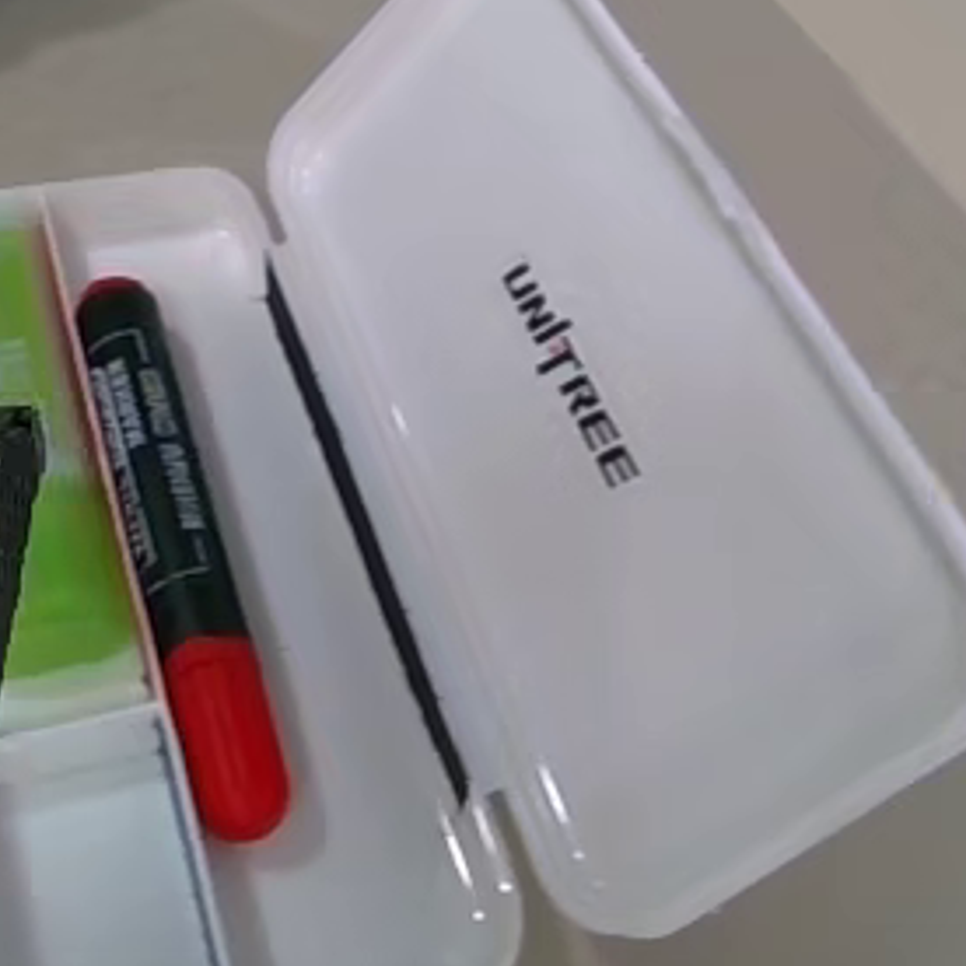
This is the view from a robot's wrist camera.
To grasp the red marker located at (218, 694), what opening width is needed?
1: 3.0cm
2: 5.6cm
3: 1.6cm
3
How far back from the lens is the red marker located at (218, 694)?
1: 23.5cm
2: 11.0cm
1
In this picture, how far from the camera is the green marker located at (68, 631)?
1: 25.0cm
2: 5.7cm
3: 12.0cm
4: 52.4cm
1
